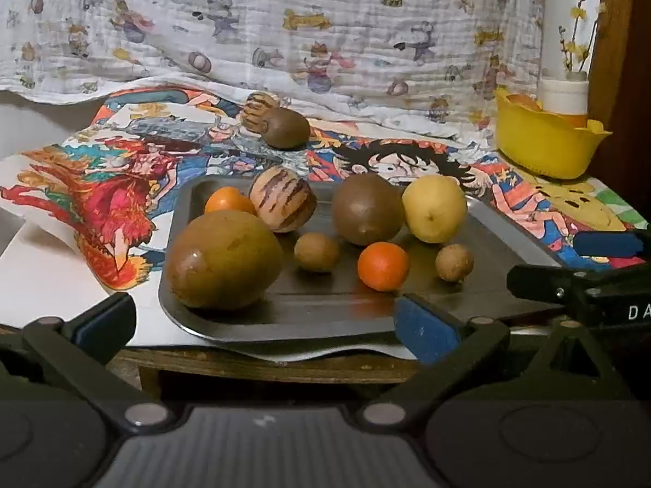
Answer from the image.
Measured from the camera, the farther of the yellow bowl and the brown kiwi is the yellow bowl.
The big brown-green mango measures 6.0 centimeters across.
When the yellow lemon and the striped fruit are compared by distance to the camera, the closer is the yellow lemon.
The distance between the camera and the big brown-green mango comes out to 18.9 centimeters.
